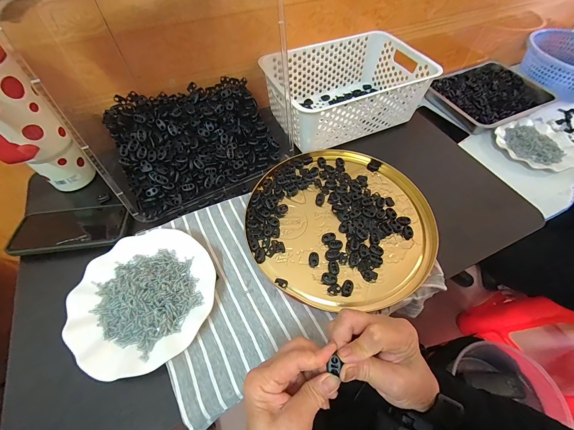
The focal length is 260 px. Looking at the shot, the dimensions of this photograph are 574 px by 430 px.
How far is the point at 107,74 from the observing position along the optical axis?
432 millimetres

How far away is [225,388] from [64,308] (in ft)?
0.748

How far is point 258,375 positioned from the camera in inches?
9.23

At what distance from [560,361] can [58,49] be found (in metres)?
1.795

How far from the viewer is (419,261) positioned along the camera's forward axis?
0.387 m

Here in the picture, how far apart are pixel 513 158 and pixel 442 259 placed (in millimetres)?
342

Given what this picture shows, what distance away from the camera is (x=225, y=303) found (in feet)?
1.174

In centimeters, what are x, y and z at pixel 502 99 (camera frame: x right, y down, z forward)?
(64.2, -34.5, 77.7)

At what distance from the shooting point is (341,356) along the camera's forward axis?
24.2cm

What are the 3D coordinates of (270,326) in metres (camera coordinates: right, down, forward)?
(-0.022, 0.145, 0.341)

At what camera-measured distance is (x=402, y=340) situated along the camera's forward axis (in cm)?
24.1

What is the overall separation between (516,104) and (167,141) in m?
0.949

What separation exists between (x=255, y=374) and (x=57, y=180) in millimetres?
465

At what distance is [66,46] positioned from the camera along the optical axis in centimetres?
38.3

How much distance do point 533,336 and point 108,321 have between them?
152.4 centimetres

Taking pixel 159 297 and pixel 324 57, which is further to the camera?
pixel 324 57

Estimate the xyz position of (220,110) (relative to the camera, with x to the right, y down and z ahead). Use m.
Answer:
(-0.122, -0.190, 0.476)

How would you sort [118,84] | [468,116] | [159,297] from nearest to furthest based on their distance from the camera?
[159,297]
[118,84]
[468,116]

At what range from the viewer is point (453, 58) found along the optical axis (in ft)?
2.606

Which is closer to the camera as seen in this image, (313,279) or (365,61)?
(313,279)

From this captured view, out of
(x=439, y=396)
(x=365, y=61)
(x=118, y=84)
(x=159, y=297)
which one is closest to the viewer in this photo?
(x=439, y=396)

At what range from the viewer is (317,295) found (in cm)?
36.2

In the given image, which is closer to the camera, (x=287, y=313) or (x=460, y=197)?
(x=287, y=313)
